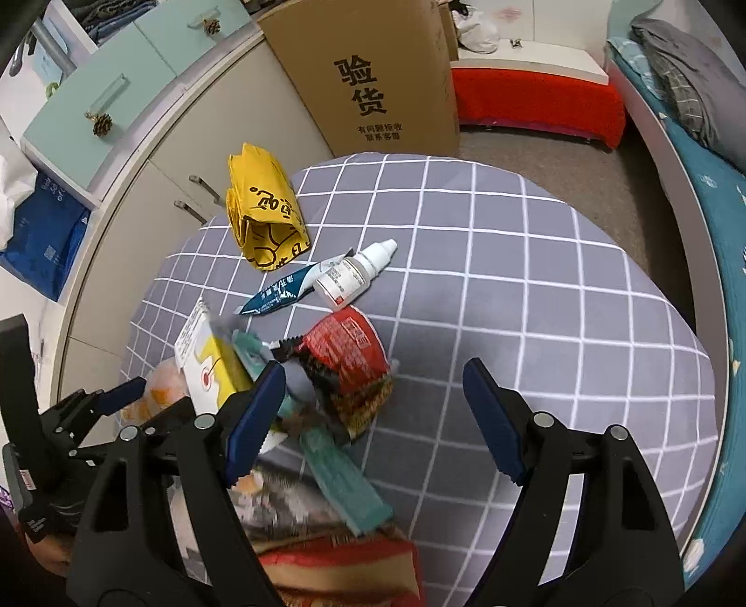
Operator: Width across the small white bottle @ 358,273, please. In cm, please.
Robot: roughly 2.2 centimetres
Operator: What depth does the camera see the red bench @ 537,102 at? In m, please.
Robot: About 0.842 metres.
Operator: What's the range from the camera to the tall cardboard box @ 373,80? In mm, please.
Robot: Close to 670 millimetres.
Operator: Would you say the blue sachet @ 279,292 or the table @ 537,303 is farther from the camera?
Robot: The blue sachet sits farther back.
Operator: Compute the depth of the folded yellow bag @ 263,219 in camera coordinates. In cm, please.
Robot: Depth: 17.4 centimetres.
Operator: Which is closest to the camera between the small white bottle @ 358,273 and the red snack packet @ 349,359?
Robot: The nearer one is the red snack packet.
